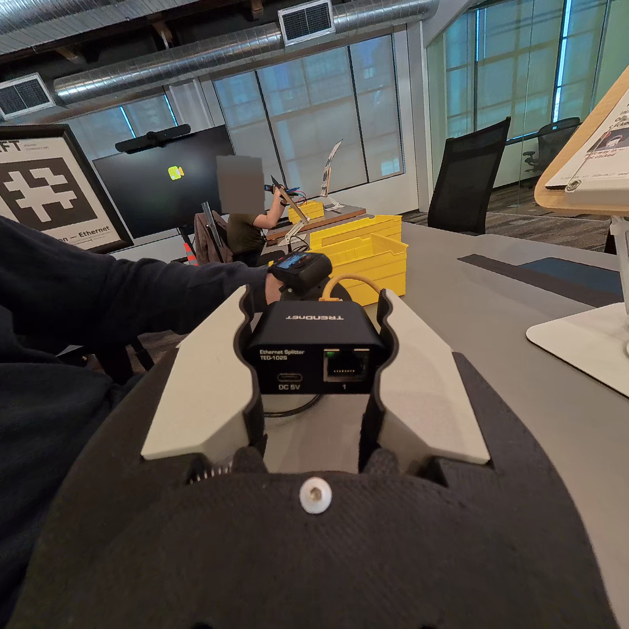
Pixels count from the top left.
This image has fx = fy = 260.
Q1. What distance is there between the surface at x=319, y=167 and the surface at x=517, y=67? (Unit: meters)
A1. Roughly 3.560 m.

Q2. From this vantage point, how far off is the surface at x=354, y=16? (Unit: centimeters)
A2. Roughly 347.0 cm.

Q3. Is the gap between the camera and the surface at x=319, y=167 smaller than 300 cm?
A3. Nope.

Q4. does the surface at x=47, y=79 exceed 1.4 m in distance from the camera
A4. Yep.

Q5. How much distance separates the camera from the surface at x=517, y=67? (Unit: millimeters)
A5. Roughly 4355 mm.

